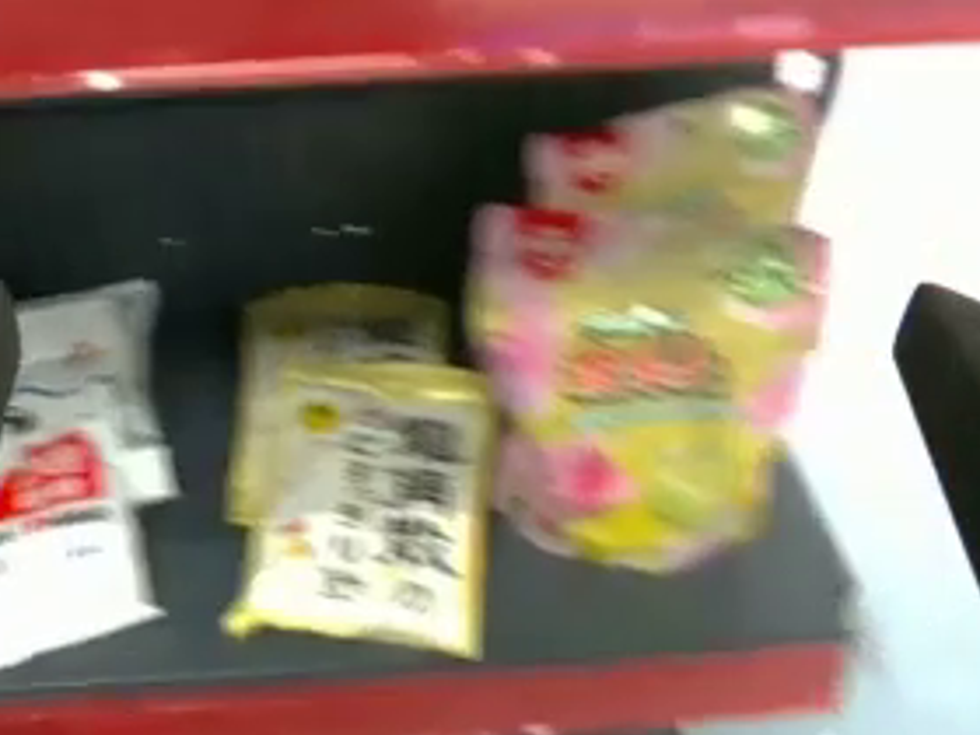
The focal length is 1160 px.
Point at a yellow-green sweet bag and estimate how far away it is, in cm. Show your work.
Location: (652, 334)
Opposite edges: (493, 383), (790, 403)
Apparent size = sqrt((790 - 493)^2 + (403 - 383)^2) = 298 px
Physical size ≈ 15.1 cm
Depth = focal length * physical size / apparent size = 1160 * 15.1 / 298 = 58.8 cm
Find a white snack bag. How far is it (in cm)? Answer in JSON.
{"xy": [71, 491], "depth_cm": 65.9}
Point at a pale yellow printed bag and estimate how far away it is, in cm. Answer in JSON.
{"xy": [369, 467], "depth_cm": 68.6}
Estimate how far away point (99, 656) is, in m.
0.626
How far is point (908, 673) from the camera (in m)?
1.206
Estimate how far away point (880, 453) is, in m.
1.394
